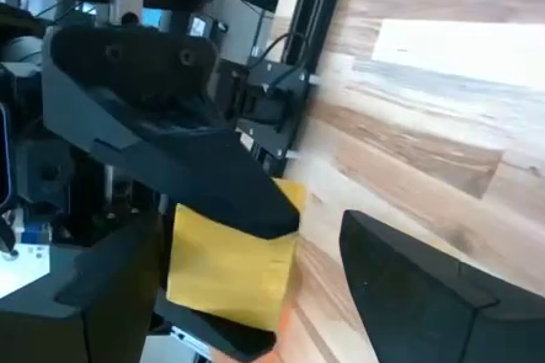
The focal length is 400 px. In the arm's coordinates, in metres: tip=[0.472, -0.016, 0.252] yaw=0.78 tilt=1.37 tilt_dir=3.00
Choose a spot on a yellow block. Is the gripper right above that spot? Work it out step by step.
Yellow block: at (229, 263)
Going straight down, the gripper lands at: (254, 230)
Offset right in the image ≈ 0.002 m
Offset up in the image ≈ -0.011 m
Image right, in the arm's axes = (cos(yaw), sin(yaw)) = (cos(0.78), sin(0.78)) = (0.711, 0.703)
Image up, in the arm's axes = (-sin(yaw), cos(yaw)) = (-0.703, 0.711)
Move = offset right × image right + offset up × image up = 0.002 × (0.711, 0.703) + (-0.011) × (-0.703, 0.711) = (0.009, -0.006) m
Target = tip + move = (0.472, -0.016) + (0.009, -0.006) = (0.481, -0.022) m
Length of the move = √(0.009² + (-0.006)²) = 0.011 m
Lined up (within 0.02 m)? 0.011 < 0.02, so yes
